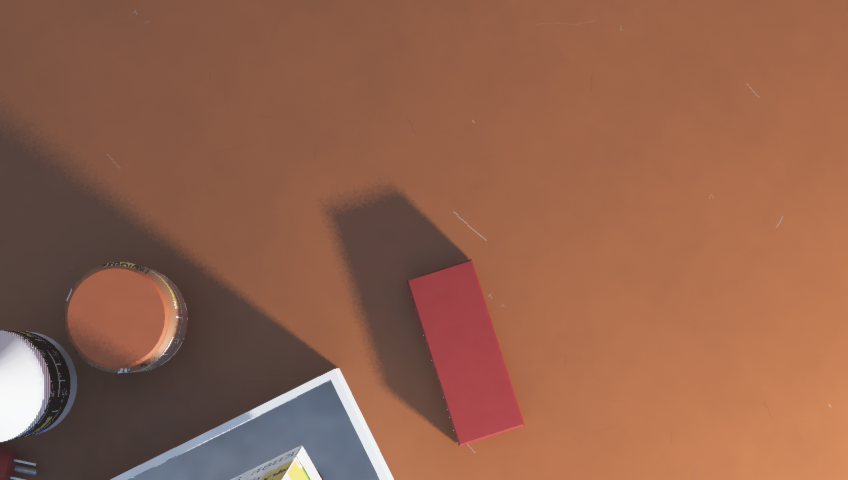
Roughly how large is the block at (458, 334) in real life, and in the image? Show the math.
Real span ≈ 12.5 cm
Opposite edges: (438, 269), (491, 435)
Span in pixels = √((491 - 438)² + (435 - 269)²) = 174 px
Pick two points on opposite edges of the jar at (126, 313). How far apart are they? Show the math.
Real span ≈ 7.4 cm
Opposite edges: (126, 263), (126, 372)
Span in pixels = 372 - 263 = 109 px
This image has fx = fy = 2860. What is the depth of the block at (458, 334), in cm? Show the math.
Distance = focal length · real span / span in pixels = 2860 · 12.5 / 174 = 205.5 cm
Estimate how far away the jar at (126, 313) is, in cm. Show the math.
Distance = focal length · real span / span in pixels = 2860 · 7.4 / 109 = 194.2 cm
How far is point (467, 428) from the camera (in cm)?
205.5
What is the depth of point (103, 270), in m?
1.95
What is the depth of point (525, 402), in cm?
208.7
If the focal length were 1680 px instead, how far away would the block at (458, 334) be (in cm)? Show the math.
Distance = focal length · real span / span in pixels = 1680 · 12.5 / 174 = 120.7 cm
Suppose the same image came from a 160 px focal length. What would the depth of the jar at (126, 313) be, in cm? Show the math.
Distance = focal length · real span / span in pixels = 160 · 7.4 / 109 = 10.9 cm
